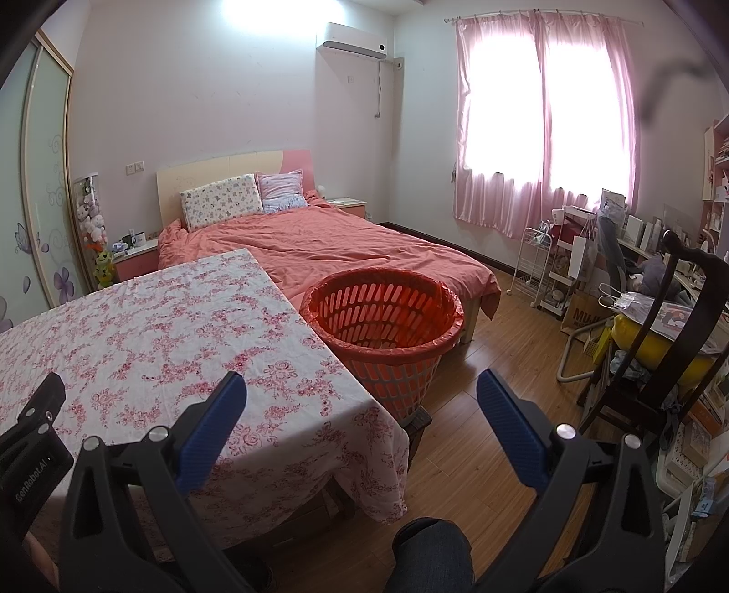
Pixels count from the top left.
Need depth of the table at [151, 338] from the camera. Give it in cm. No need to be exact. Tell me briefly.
From where the picture was taken, the table at [151, 338] is about 35 cm away.
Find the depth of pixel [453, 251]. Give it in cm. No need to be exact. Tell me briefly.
The distance between the lens and pixel [453, 251] is 145 cm.
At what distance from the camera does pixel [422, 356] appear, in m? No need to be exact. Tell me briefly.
Seen from the camera, pixel [422, 356] lies at a depth of 0.38 m.
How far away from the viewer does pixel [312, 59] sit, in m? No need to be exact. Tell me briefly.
Relative to the camera, pixel [312, 59] sits at a depth of 2.07 m.
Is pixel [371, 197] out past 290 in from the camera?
No.
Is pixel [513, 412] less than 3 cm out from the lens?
No.
